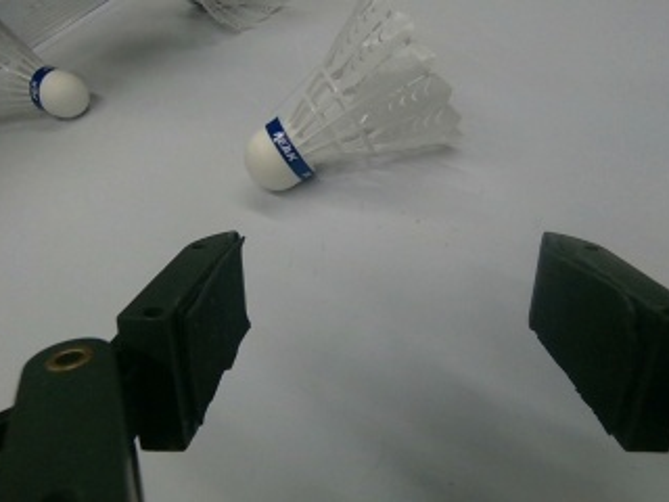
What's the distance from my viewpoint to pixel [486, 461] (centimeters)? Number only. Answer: 11.1
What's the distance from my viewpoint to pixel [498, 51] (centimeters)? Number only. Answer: 22.0
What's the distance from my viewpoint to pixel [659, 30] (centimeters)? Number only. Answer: 20.2
